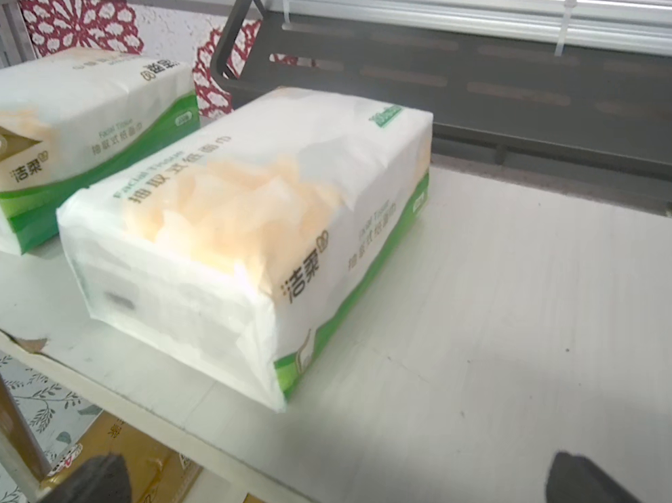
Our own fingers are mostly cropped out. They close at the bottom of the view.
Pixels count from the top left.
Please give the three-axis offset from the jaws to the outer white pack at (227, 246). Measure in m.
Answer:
Left 0.03 meters / up 0.03 meters / forward 0.05 meters
